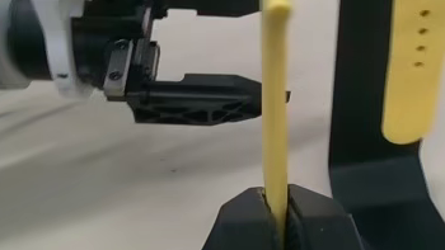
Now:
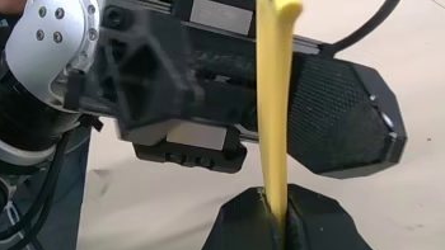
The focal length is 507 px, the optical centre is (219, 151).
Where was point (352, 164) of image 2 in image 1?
moved
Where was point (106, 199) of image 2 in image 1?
out of view
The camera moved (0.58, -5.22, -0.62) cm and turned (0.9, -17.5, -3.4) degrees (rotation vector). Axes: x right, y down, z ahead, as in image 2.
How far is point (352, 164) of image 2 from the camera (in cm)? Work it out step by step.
Same point in image 1: it moved, so can't triangulate
Estimated depth ≈ 12.2 cm
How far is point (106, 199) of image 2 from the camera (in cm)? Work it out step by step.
Same point in image 1: out of view, so can't triangulate
Estimated depth ≈ 41.0 cm
